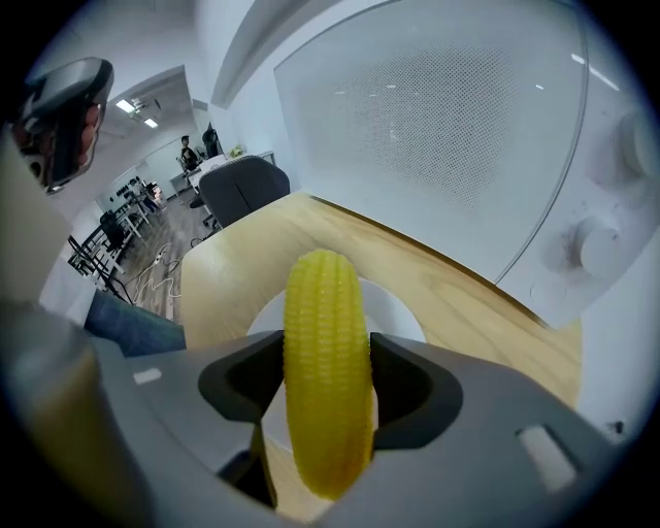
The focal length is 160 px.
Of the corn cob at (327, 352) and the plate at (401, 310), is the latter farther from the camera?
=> yes
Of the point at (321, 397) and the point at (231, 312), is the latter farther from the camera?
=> yes
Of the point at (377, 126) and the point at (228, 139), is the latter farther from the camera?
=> yes
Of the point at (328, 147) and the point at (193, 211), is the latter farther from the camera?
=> yes
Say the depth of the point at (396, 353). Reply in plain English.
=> About 0.063 m.
